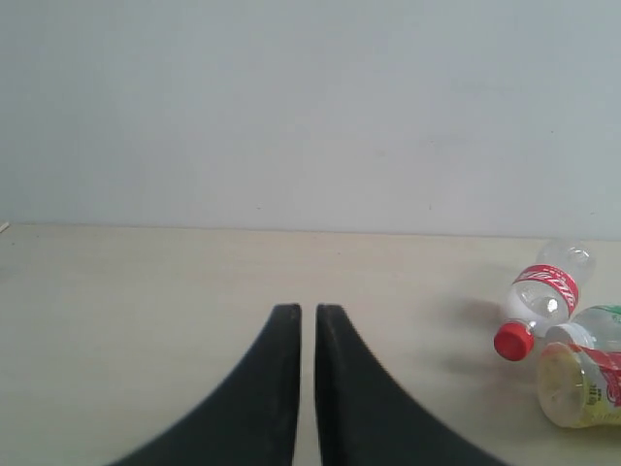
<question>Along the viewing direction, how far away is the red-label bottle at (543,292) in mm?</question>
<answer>468</answer>
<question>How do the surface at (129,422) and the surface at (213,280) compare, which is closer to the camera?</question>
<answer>surface at (129,422)</answer>
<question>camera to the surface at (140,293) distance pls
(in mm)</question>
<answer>542</answer>
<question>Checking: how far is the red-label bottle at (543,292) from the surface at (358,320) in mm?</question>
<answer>184</answer>
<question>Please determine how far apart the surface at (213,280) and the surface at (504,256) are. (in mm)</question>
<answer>396</answer>
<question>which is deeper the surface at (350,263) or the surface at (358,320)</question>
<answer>surface at (350,263)</answer>
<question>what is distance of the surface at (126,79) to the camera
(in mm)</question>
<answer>595</answer>
